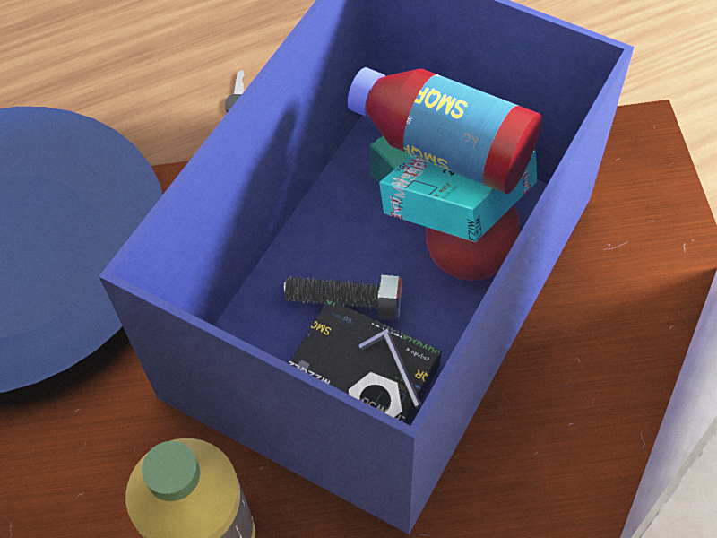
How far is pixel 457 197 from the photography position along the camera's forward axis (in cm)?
67.3

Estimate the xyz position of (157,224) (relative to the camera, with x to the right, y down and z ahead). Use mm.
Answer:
(-118, -26, 608)

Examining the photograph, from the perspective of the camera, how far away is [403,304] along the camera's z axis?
75.8 cm

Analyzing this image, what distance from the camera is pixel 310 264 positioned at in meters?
0.777

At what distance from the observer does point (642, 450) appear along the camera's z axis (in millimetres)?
699

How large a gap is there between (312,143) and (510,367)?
221 mm

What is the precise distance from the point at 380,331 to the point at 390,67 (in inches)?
8.35

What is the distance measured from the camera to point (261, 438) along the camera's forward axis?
67.3 cm

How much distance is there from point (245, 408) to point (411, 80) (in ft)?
0.763

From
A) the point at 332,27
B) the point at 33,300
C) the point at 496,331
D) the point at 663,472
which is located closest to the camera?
the point at 663,472

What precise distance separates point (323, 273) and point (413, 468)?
0.236 metres

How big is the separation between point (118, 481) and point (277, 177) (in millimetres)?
237

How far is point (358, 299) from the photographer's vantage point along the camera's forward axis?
73.8 centimetres

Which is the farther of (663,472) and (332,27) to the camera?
(332,27)

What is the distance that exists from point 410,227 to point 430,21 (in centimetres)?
15.6

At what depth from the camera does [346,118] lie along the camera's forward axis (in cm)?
81.9

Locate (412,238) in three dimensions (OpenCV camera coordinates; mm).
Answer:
(41, -23, 787)

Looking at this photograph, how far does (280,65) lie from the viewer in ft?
2.194

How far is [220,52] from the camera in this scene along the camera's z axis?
2.926 feet

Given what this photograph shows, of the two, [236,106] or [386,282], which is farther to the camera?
[386,282]

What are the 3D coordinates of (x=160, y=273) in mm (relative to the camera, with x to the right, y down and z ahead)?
(-122, 3, 640)

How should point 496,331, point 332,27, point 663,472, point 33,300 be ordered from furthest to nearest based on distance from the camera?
point 33,300 → point 332,27 → point 496,331 → point 663,472
